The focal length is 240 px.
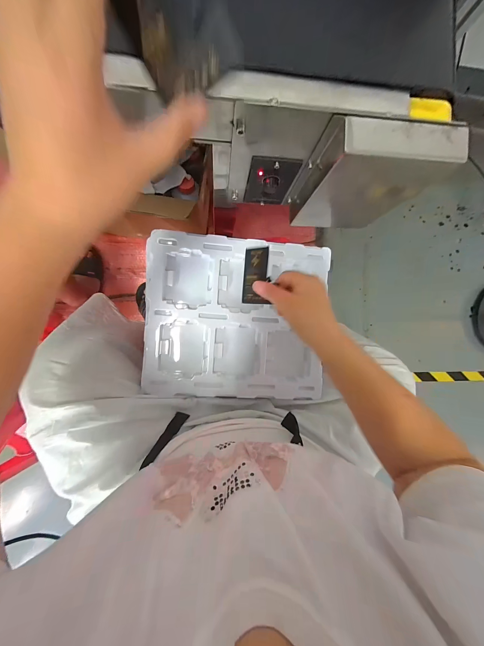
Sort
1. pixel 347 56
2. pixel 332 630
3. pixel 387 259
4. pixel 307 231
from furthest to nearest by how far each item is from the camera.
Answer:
pixel 387 259 > pixel 307 231 > pixel 347 56 > pixel 332 630

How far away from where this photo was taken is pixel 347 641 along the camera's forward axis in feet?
0.41

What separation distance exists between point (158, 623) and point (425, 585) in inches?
5.80

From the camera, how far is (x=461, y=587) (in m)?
0.12

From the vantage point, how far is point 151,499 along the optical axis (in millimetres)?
197

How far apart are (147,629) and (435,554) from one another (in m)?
0.17

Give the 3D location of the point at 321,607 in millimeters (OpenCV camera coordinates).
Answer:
(46, 167, 138)

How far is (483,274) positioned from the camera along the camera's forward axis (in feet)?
3.50

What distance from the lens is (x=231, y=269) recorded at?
42.3cm

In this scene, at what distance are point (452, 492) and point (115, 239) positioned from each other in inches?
39.30

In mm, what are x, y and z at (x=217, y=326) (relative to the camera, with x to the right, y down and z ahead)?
(-44, 7, 419)

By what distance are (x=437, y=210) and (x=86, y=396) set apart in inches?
56.18

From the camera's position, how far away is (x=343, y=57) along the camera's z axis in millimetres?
374

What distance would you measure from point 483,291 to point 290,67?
1.25m

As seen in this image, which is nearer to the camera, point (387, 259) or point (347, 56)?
point (347, 56)

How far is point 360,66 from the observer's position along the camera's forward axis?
1.216 feet

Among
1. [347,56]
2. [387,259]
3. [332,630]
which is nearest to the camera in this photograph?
[332,630]

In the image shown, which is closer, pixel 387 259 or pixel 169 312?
pixel 169 312

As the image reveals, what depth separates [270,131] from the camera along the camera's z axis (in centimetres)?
33.6

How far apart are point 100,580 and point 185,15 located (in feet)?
1.05

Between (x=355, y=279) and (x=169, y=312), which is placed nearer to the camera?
(x=169, y=312)

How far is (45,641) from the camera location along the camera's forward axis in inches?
4.03

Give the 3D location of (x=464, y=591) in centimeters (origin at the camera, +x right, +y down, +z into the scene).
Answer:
(11.6, 14.0, 12.3)
